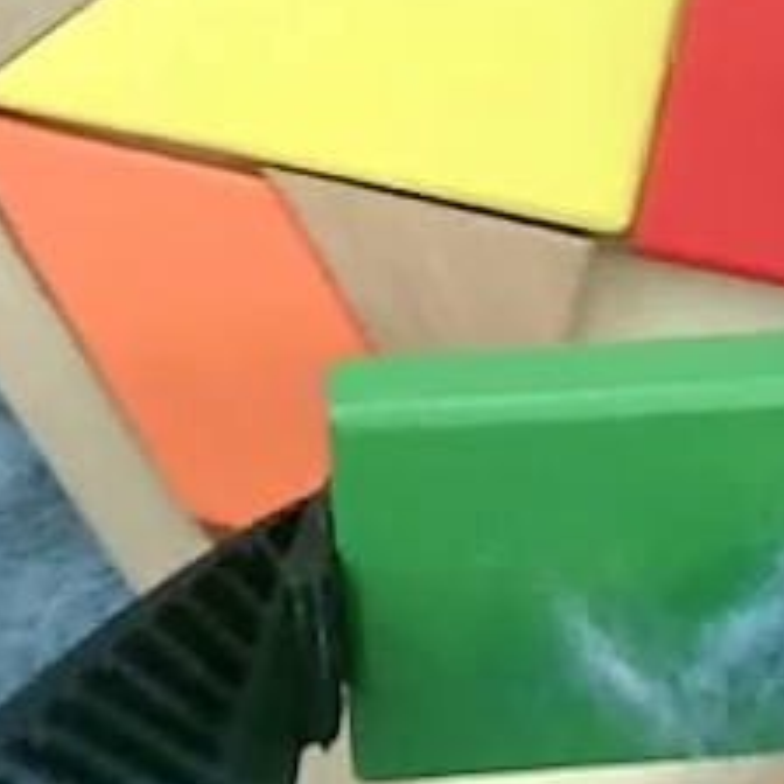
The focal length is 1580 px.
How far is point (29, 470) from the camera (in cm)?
17.3
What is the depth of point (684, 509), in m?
0.112
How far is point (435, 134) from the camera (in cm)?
15.4
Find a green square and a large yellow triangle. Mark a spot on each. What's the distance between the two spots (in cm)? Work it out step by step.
Green square: at (533, 498), depth ≈ 11.2 cm
Large yellow triangle: at (432, 8), depth ≈ 15.3 cm
Offset across the image ≈ 4.3 cm
Depth offset = 15.3 - 11.2 = 4.1 cm
Distance = sqrt(offset across the image^2 + depth offset^2) = sqrt(4.3^2 + 4.1^2) = 5.9 cm
